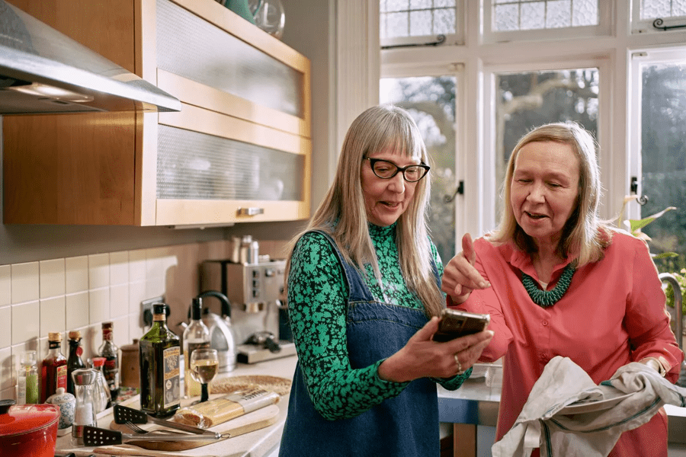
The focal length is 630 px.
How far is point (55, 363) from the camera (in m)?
1.746
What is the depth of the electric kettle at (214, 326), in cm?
239.5
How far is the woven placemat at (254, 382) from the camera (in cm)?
218.8
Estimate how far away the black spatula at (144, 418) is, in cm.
167.6
